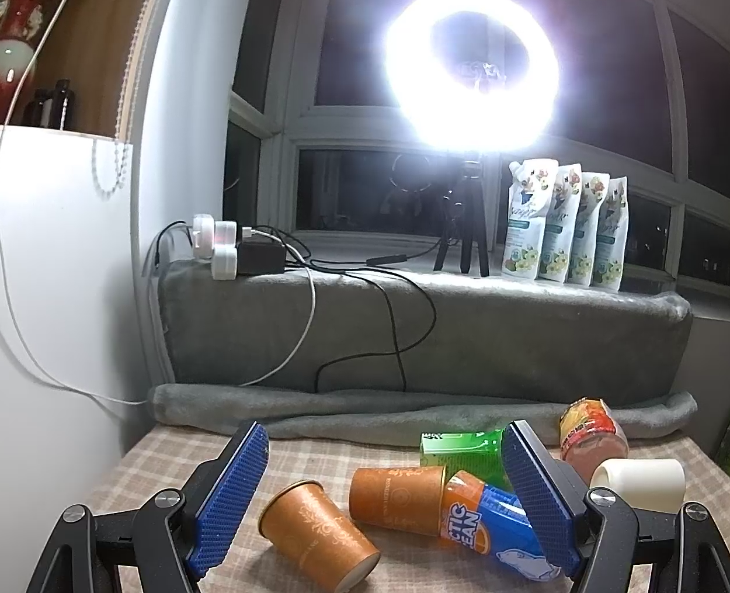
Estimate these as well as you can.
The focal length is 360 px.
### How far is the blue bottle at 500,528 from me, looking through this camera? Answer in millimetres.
223

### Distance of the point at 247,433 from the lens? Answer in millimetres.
104

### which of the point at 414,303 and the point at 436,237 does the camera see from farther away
point at 436,237

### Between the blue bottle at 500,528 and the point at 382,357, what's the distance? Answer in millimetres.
262

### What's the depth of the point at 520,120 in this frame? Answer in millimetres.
467

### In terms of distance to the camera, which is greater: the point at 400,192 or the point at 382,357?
point at 400,192

